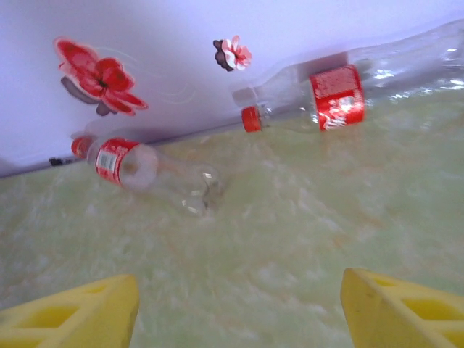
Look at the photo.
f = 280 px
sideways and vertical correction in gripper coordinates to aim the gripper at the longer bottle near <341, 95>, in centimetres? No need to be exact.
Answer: Move the gripper 10 cm right and 3 cm up.
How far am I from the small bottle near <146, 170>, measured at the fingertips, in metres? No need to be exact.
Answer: That's about 0.29 m.
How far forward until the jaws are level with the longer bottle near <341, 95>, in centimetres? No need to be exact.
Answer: Still 21 cm.
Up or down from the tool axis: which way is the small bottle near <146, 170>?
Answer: In the gripper's own frame, pointing straight at the small bottle near <146, 170> requires the gripper to move down.
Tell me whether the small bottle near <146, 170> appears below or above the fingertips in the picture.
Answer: In the picture, the small bottle near <146, 170> is above the fingertips.
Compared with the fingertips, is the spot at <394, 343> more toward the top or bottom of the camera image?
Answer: The spot at <394, 343> is nearer the bottom of the camera image than the fingertips.
